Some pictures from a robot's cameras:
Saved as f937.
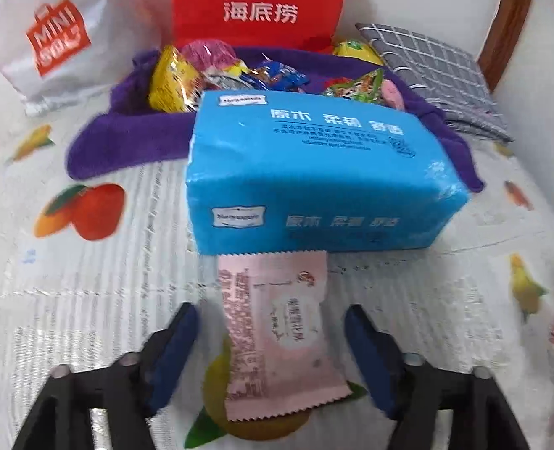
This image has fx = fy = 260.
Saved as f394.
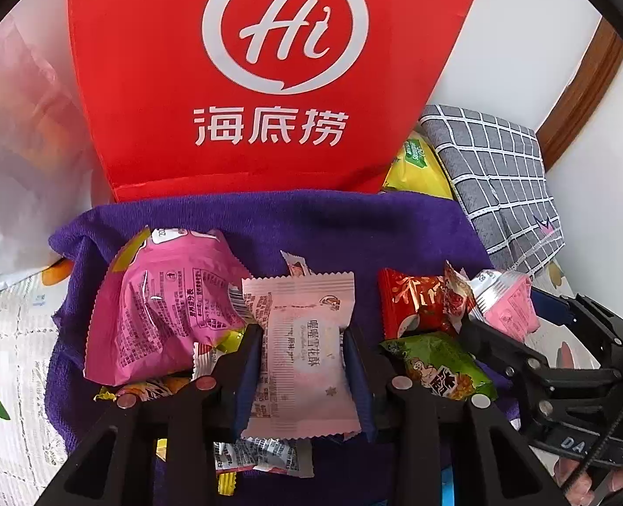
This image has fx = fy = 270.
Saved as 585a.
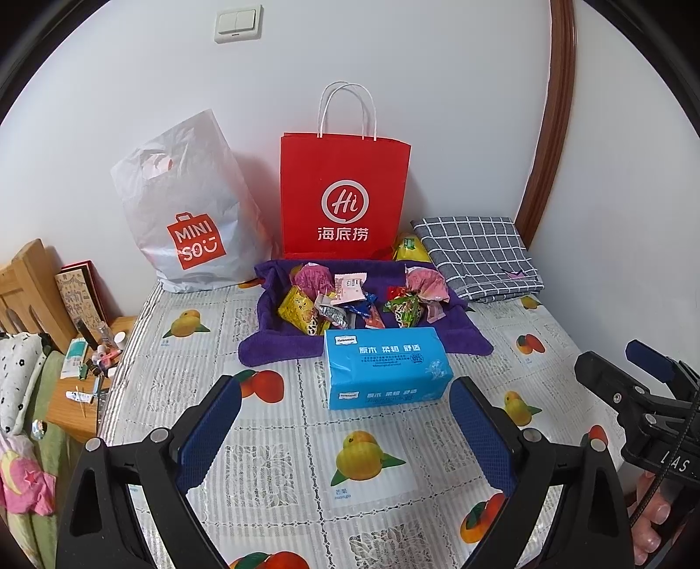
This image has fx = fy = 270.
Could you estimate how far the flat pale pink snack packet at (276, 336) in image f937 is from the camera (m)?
0.099 m
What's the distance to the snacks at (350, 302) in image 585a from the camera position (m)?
0.408 m
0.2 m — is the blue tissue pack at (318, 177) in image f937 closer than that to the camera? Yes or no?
yes
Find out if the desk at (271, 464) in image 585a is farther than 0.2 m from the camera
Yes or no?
yes
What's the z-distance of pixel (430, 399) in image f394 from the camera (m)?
0.067 m
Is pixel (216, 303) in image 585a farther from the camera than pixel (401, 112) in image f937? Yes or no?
yes
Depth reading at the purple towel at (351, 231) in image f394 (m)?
0.222 m
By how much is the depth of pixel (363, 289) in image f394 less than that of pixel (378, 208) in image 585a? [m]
0.270 m
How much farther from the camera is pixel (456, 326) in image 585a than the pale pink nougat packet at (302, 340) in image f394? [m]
0.319 m
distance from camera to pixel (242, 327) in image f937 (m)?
0.103 m
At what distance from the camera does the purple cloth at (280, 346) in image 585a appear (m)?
0.351 m
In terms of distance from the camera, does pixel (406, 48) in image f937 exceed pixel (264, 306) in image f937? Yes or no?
yes
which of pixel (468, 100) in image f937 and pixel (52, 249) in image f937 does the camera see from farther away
pixel (468, 100) in image f937
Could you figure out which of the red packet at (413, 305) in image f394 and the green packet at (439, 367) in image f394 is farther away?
the red packet
